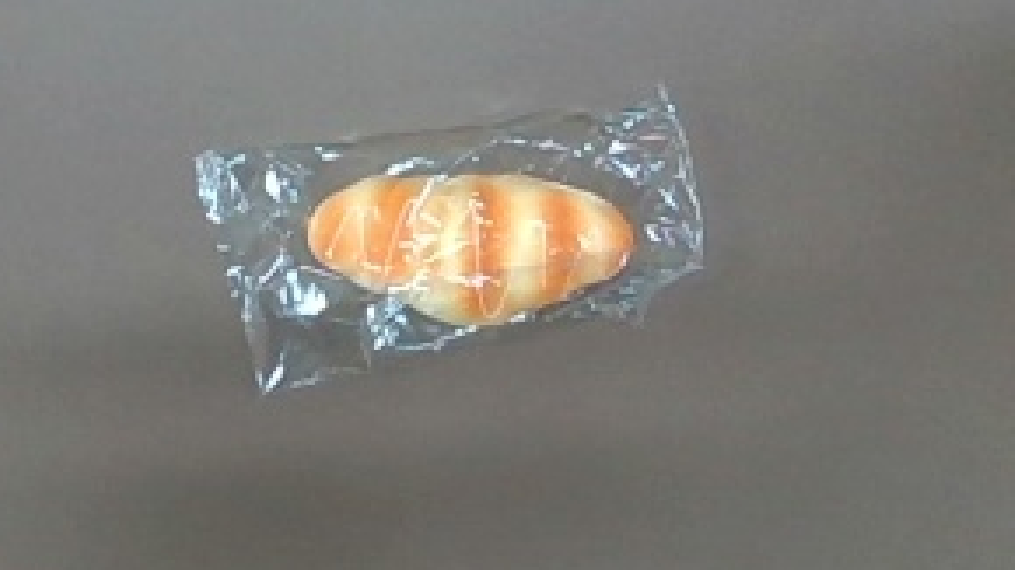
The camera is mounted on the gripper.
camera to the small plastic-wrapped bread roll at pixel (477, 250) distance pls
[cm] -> About 55.7 centimetres from the camera.
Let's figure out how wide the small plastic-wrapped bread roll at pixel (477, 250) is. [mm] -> It measures about 63 millimetres.
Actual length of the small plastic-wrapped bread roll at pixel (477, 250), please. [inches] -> Looks like 5.2 inches.
